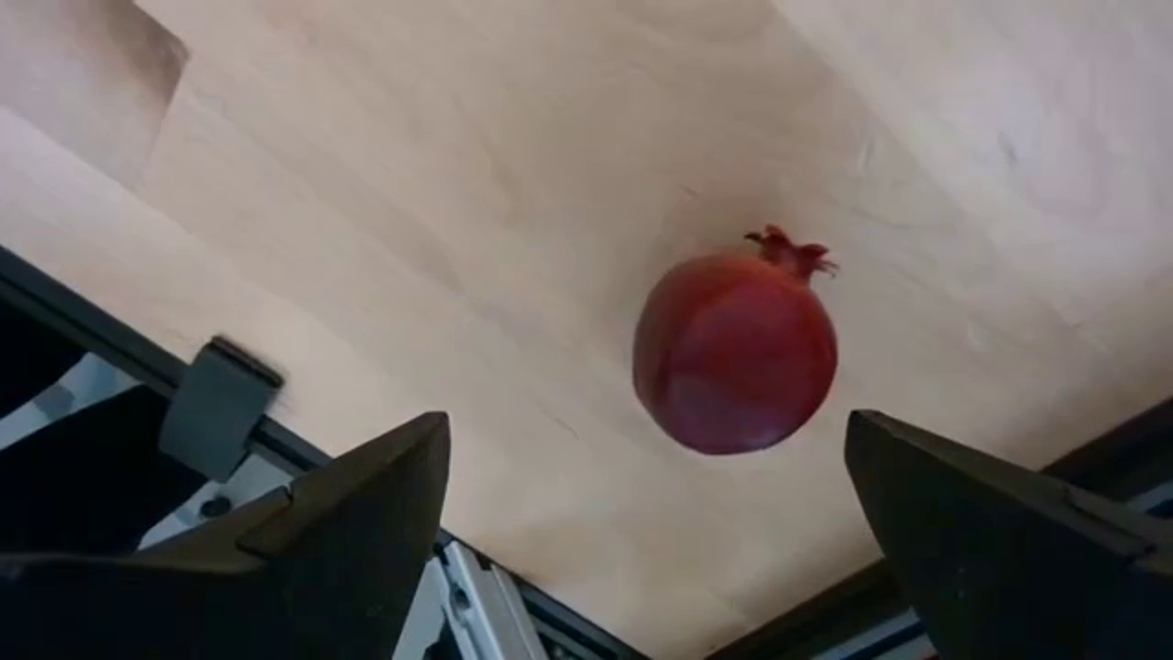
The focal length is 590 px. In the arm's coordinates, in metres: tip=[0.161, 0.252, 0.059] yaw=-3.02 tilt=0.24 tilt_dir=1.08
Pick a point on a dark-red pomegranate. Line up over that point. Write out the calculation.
Dark-red pomegranate: at (734, 352)
Going straight down, the gripper lands at: (654, 358)
Offset right in the picture ~ 0.017 m
Offset up in the picture ~ 0.004 m
Picture right, in the arm's axes = (cos(yaw), sin(yaw)) = (cos(-3.02), sin(-3.02)) = (-0.993, -0.121)
Picture up, in the arm's axes = (-sin(yaw), cos(yaw)) = (0.121, -0.993)
Move = offset right * picture right + offset up * picture up = 0.017 * (-0.993, -0.121) + 0.004 * (0.121, -0.993) = (-0.016, -0.006) m
New position = tip + move = (0.161, 0.252) + (-0.016, -0.006) = (0.145, 0.246) m
Distance to move = sqrt((-0.016)**2 + (-0.006)**2) = 0.017 m
Lined up already (within 0.02 m)? 0.017 < 0.02, so yes
